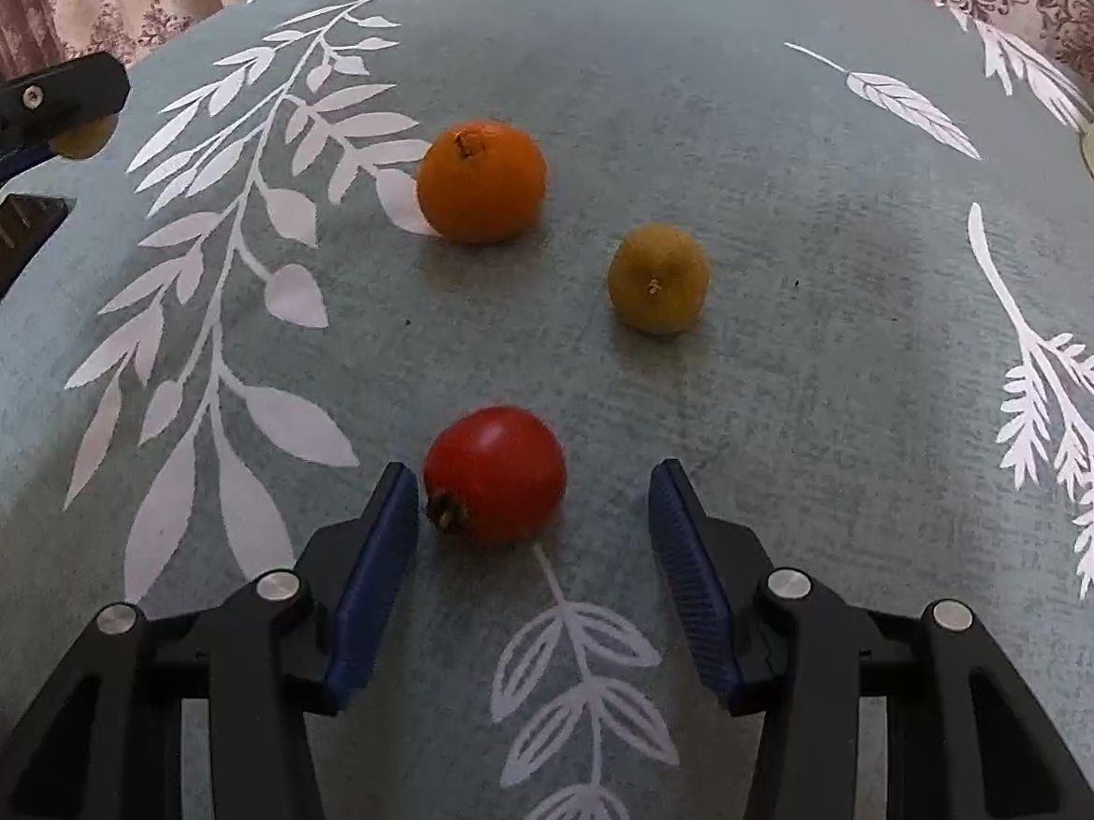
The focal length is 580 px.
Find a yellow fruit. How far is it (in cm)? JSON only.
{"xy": [660, 269], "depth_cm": 13.9}
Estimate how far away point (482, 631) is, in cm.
10.7
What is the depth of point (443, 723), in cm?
9.5
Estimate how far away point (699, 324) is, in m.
0.152
